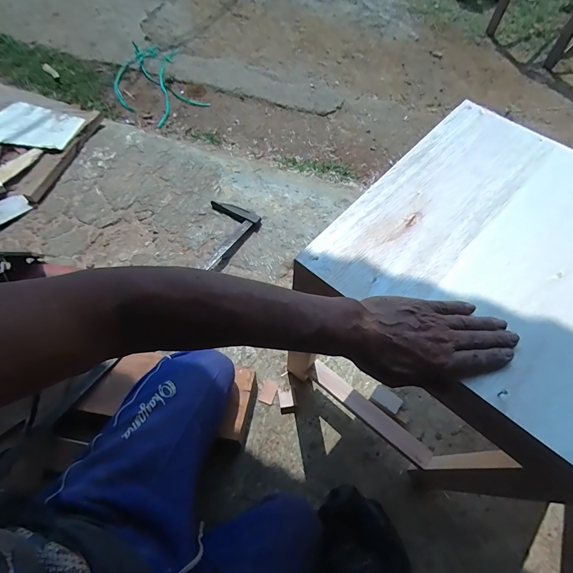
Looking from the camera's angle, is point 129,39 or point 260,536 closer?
point 260,536

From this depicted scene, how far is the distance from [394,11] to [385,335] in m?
2.620

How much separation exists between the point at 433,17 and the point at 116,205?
2299 mm

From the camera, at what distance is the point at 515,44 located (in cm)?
198.2

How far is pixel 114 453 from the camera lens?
1.594 ft

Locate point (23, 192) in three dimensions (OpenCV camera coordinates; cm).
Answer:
(-83.9, -29.7, 107.2)

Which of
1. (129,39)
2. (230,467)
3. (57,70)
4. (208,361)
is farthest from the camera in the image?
(129,39)

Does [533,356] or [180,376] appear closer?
[533,356]

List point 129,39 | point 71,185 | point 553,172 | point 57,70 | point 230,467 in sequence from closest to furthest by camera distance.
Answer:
point 553,172 < point 230,467 < point 71,185 < point 57,70 < point 129,39

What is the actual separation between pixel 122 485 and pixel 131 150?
1090 millimetres

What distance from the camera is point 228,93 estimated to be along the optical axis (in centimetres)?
156.3

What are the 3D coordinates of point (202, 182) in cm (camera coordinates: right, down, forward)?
(-28.2, -34.5, 113.0)

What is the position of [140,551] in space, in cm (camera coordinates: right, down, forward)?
(-18.7, 34.1, 41.8)

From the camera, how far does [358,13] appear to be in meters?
2.160

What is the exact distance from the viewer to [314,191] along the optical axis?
45.24 inches

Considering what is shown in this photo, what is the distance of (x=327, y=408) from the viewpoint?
0.777m

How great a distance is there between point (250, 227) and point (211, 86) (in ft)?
3.141

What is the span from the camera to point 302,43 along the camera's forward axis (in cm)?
199.6

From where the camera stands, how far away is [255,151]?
54.38 inches

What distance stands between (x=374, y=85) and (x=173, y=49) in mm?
1044

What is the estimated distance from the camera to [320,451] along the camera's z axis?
736mm

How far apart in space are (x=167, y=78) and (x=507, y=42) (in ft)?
6.325
